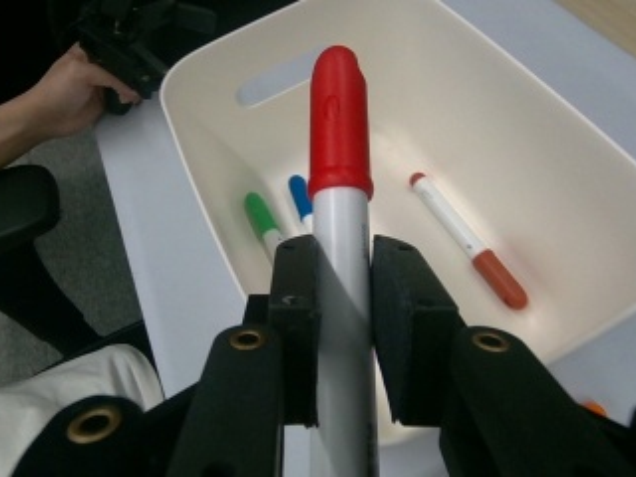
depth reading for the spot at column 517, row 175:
279 mm
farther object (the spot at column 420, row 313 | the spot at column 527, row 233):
the spot at column 527, row 233
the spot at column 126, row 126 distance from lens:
466 mm
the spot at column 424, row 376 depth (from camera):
75 mm
